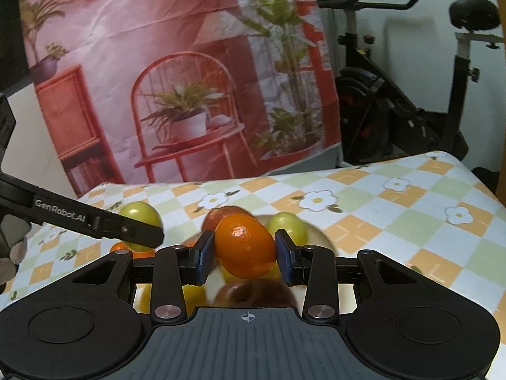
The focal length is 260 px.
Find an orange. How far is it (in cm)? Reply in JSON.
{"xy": [244, 246], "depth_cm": 12.9}
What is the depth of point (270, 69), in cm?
104.3
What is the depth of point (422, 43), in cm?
94.5
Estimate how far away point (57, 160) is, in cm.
104.2
